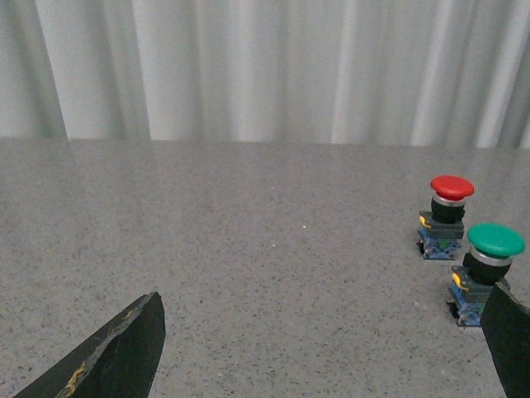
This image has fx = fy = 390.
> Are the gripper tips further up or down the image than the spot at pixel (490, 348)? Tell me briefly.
The gripper tips are further up in the image.
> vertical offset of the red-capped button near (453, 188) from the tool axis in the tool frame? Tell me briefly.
Go 8.1cm down.
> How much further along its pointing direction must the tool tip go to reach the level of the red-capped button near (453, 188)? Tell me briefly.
Around 23.8cm forward.
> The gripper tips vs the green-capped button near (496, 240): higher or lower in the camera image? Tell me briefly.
The gripper tips are lower in the camera image.
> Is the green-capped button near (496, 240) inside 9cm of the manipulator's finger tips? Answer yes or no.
No
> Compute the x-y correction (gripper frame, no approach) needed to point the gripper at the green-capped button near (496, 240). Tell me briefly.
Shift 14.0cm to the right and 7.8cm down.
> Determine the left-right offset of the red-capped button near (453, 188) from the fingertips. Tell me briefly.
Probably 14.5cm to the right.
